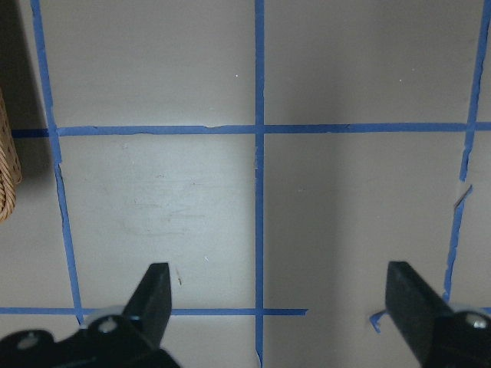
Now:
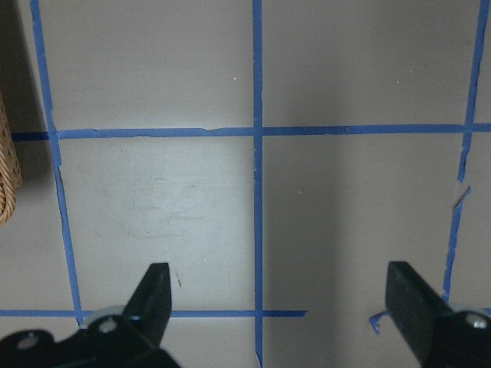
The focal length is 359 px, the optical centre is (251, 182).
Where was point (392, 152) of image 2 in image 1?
[394, 150]
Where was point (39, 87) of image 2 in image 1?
[39, 84]
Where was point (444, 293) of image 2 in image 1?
[445, 292]
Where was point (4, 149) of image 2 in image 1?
[5, 146]
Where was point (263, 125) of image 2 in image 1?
[265, 123]
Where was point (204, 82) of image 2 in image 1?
[205, 79]
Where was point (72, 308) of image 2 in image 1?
[72, 306]
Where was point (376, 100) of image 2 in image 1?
[378, 98]
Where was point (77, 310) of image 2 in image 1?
[77, 308]
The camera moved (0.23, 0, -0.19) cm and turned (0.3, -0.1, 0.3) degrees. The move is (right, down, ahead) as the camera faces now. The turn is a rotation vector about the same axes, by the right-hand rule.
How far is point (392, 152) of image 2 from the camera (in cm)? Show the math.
Same point in image 1: (394, 150)
Lens distortion: small
With the camera's turn undone = (394, 150) rotated by (-0.3, 0.1, -0.3) degrees = (394, 151)
Shift in x = 394 − 392 = 2 px, too small to triangulate
Estimated depth ≈ 42.0 cm
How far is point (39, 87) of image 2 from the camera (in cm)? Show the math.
Same point in image 1: (39, 84)
Lens distortion: small
With the camera's turn undone = (39, 84) rotated by (-0.3, 0.1, -0.3) degrees = (40, 87)
Shift in x = 40 − 39 = 1 px, too small to triangulate
Estimated depth ≈ 40.9 cm
